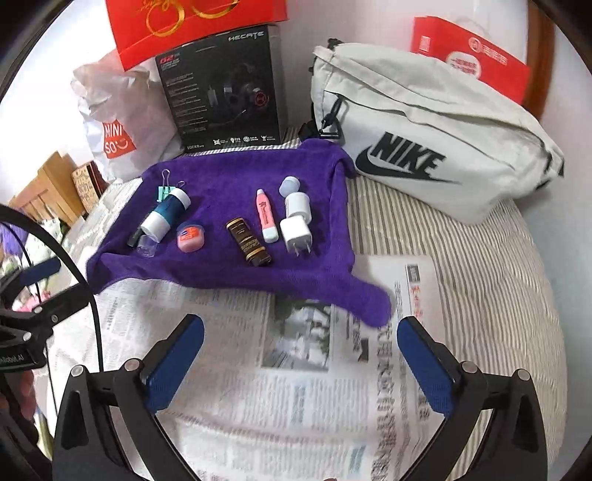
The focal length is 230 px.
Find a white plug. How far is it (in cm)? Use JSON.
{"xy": [296, 234], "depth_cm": 23.0}
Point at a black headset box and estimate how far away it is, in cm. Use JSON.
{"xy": [222, 82], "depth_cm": 28.7}
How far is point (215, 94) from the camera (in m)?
0.306
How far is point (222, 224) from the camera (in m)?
0.279
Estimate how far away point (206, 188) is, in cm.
32.6
